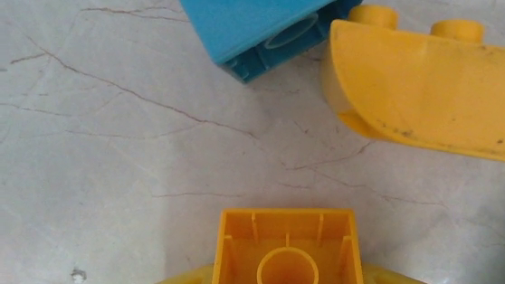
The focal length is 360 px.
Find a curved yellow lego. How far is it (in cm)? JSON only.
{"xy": [447, 91], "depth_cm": 6.0}
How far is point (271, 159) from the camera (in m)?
0.093
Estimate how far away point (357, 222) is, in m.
0.094
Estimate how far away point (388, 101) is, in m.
0.061
